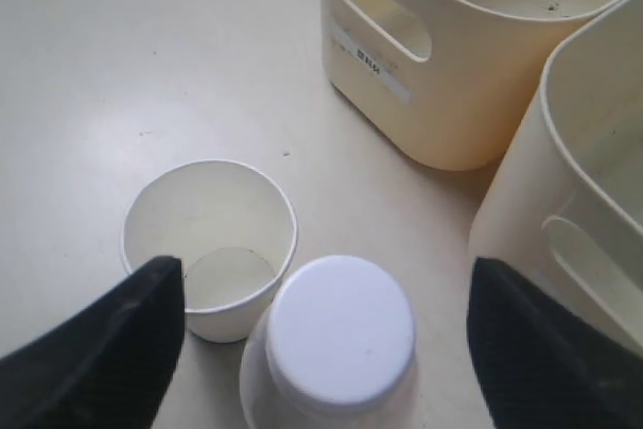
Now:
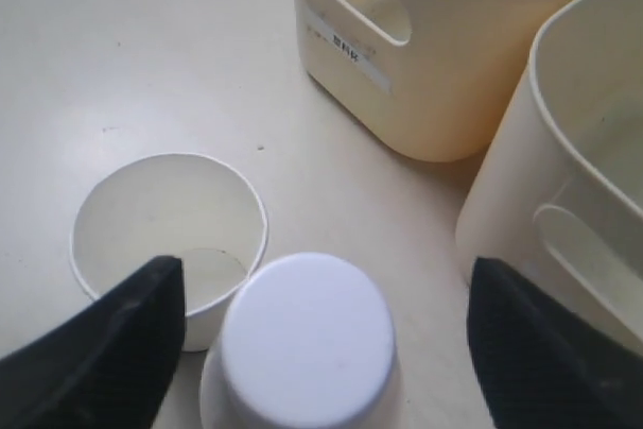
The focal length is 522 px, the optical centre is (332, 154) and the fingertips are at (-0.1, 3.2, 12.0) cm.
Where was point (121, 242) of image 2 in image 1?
[163, 241]
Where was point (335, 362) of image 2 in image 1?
[364, 349]
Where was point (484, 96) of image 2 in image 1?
[499, 110]
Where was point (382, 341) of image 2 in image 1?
[403, 334]
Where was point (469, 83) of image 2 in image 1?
[484, 98]
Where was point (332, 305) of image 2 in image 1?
[362, 301]
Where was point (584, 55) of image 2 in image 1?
[593, 75]
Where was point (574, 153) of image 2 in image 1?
[578, 170]
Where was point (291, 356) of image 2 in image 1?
[327, 343]
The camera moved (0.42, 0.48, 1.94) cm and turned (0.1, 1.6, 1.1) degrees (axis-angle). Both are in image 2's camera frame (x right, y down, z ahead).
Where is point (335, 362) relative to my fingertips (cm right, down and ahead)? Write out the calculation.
In image 1: (364, 349)
Lens distortion: small
Without the rotation = (364, 349) rotated by (-0.1, -1.6, -1.1) degrees = (353, 349)
Disparity in x = 353 - 335 = 18 px
Pixels from centre = 353 - 332 = 21 px
Depth = (focal length × move right - pixels from centre × move ahead) / disparity = (522 × 0.42 - 21 × 1.94) / 18 = (219.24 - 40.74) / 18 = 178.5 / 18 = 9.9 cm
Right of the camera = (x - centre x) × depth / focal length = (335 - 332) × 9.9 / 522 = 0.1 cm
Down from the camera = (y - centre y) × depth / focal length = (362 - 154) × 9.9 / 522 = 3.9 cm
Offset = (right, down, depth) - fingertips = (0.1, 3.9, 9.9) - (-0.1, 3.2, 12.0) = (0.2, 0.7, -2.1) cm
Between the fingers? yes
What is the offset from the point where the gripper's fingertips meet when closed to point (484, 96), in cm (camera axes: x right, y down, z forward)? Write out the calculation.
In image 1: (499, 110)
Lens distortion: small, but there's too little parallax to triangulate reliably
Estimated depth ≈ 26.1 cm
Right of the camera = (x - centre x) × depth / focal length = (484 - 332) × 26.1 / 522 = 7.6 cm
Down from the camera = (y - centre y) × depth / focal length = (96 - 154) × 26.1 / 522 = -2.9 cm
Offset = (right, down, depth) - fingertips = (7.6, -2.9, 26.1) - (-0.1, 3.2, 12.0) = (7.7, -6.1, 14.1) cm
Between the fingers? no
